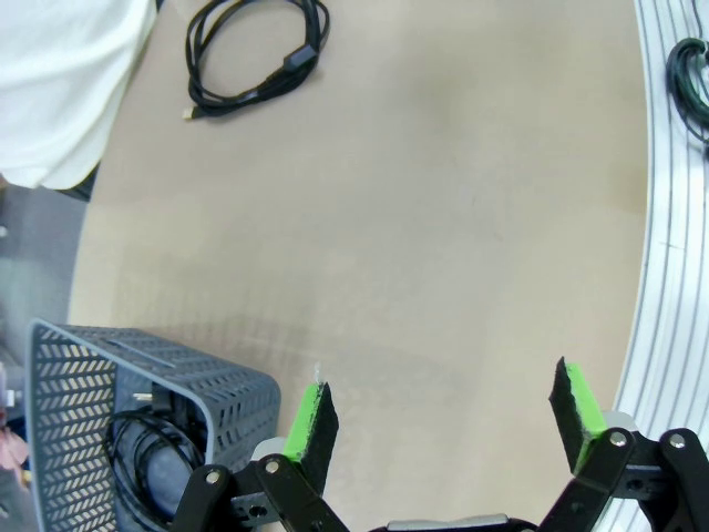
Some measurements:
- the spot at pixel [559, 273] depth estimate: 0.302 m
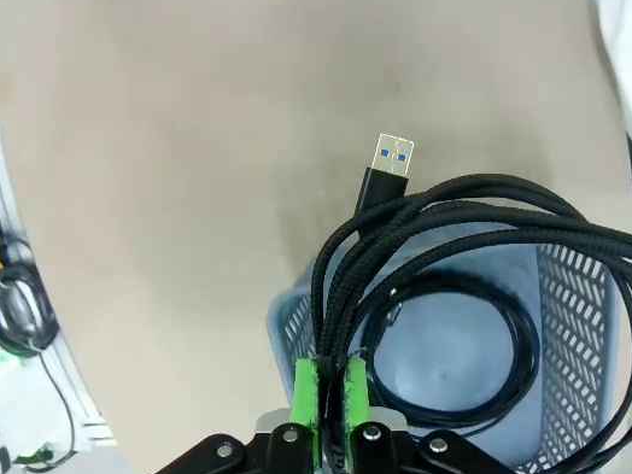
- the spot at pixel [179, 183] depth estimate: 0.365 m
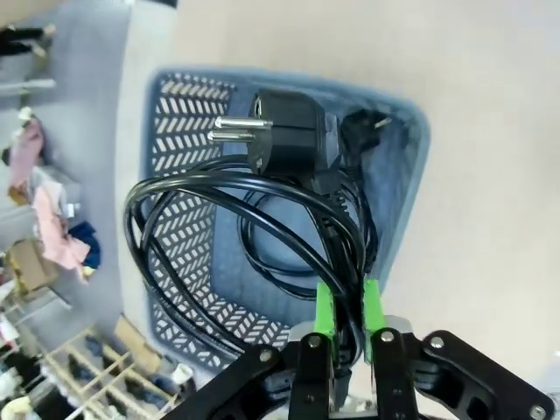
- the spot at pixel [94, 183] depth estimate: 1.861 m
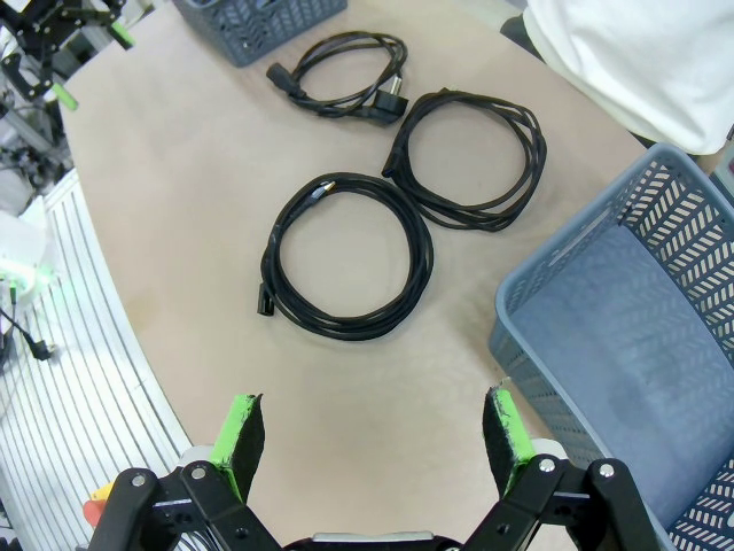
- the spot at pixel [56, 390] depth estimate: 0.566 m
